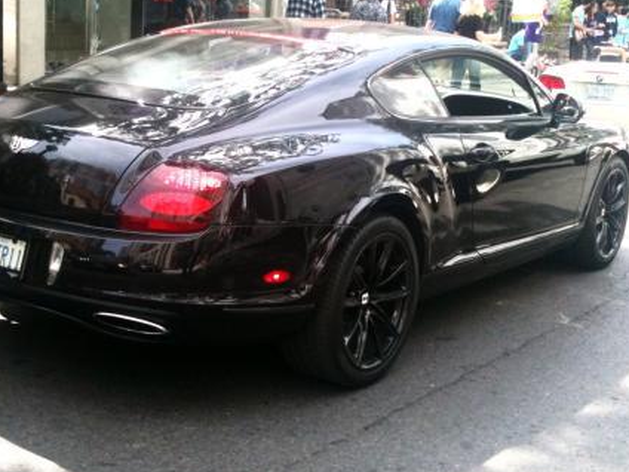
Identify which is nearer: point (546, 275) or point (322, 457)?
point (322, 457)

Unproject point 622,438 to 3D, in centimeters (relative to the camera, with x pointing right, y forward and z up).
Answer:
(123, 412, -81)

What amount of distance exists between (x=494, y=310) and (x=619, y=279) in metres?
1.30

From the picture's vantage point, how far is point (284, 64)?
4567 mm

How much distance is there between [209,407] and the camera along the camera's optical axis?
409cm

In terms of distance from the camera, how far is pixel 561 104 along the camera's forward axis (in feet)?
19.9

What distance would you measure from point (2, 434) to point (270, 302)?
111cm

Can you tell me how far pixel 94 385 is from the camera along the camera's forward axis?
4.20 metres

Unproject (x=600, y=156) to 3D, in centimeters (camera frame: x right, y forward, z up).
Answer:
(178, 634, 50)

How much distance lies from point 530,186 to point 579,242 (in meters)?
1.16

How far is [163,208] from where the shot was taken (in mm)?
3650

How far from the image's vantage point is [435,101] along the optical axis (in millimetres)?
4939

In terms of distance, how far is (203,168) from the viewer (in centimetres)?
370

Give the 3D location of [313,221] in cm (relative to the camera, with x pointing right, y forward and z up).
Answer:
(0, 394, 6)

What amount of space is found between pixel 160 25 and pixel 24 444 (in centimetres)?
1275

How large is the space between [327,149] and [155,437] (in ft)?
4.35

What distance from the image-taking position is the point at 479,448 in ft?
12.8

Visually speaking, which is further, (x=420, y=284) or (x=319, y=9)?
(x=319, y=9)

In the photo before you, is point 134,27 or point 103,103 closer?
point 103,103

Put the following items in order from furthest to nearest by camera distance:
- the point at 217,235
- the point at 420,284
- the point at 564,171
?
the point at 564,171 → the point at 420,284 → the point at 217,235

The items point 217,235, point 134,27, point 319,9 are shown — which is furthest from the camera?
point 134,27

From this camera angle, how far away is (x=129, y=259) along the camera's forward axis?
11.9ft

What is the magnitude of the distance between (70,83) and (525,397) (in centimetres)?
247
